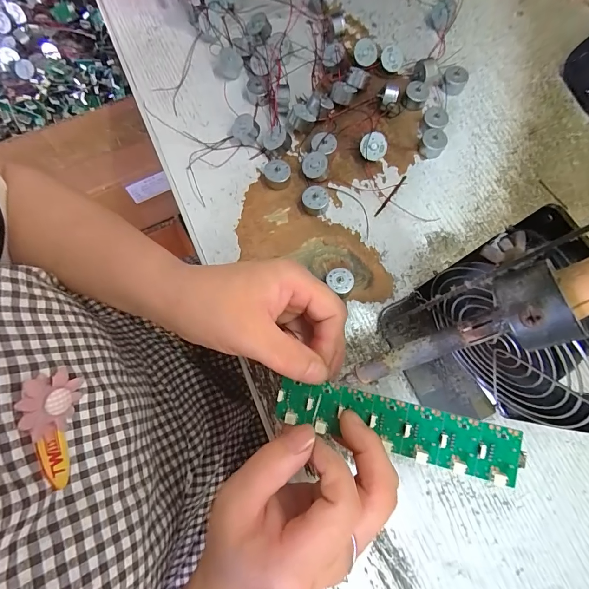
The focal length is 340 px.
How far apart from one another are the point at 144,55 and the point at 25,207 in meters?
0.209

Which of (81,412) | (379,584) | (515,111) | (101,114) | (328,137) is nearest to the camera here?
(81,412)

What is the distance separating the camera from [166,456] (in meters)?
0.298

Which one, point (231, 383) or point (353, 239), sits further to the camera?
point (231, 383)

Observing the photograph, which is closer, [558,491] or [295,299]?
[295,299]

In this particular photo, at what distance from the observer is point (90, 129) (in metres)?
0.456

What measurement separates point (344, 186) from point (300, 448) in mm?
230

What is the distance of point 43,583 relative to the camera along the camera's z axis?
0.168 m

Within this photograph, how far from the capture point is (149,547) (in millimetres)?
220

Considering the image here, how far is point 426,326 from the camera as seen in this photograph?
279mm

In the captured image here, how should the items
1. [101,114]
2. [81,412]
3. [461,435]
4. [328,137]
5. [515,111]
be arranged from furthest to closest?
[101,114]
[515,111]
[328,137]
[81,412]
[461,435]

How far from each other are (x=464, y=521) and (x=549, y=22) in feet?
1.697

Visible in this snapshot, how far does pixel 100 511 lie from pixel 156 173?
526mm

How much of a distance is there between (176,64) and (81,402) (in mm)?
330

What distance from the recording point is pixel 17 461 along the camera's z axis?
0.574 feet

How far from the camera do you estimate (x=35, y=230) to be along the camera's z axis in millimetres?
246

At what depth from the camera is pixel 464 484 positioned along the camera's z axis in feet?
0.829

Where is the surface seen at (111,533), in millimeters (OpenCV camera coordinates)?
(-109, 142, 199)

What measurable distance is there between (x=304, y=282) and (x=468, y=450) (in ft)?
0.427

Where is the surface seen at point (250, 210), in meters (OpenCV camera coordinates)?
(-0.040, -0.077, 0.306)

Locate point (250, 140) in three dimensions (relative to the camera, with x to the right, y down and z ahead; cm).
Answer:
(-4.2, -14.4, 31.5)

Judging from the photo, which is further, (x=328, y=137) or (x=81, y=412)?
(x=328, y=137)

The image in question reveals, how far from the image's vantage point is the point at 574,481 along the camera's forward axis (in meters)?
0.256
